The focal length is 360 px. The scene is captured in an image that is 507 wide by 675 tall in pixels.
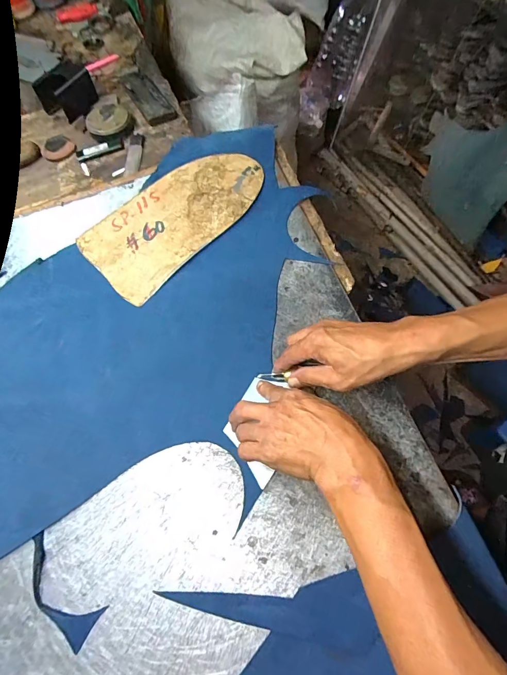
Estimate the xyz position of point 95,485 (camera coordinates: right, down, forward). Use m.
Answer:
(-0.174, 0.163, 0.396)

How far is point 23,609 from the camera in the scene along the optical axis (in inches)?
14.06

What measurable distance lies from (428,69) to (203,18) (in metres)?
0.975

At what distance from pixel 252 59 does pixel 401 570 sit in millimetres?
1190

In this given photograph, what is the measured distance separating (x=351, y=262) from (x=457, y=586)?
1441 millimetres

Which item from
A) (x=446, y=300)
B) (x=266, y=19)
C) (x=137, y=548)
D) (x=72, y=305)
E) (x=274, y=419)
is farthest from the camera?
(x=446, y=300)

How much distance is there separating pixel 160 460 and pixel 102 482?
2.59 inches

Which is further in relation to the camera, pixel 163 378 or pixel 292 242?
pixel 292 242

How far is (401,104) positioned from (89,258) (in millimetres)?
1666

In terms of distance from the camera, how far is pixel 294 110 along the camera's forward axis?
129.9 cm

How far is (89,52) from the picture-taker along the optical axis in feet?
2.561

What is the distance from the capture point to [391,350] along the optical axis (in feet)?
1.081

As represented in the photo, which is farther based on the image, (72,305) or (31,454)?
(72,305)

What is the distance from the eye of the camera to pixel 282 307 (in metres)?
0.476

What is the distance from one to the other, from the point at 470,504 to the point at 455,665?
105.2cm

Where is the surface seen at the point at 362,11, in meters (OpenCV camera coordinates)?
(0.427, -1.280, 1.416)

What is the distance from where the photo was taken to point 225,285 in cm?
48.6

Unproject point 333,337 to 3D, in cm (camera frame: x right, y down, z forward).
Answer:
(7.7, 0.0, 34.9)

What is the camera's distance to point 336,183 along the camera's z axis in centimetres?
175.5

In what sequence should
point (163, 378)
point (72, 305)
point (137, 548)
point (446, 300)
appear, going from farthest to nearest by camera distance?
1. point (446, 300)
2. point (72, 305)
3. point (163, 378)
4. point (137, 548)

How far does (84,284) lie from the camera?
0.499 m

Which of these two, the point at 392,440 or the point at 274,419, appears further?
the point at 392,440

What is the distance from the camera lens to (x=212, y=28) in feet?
3.454
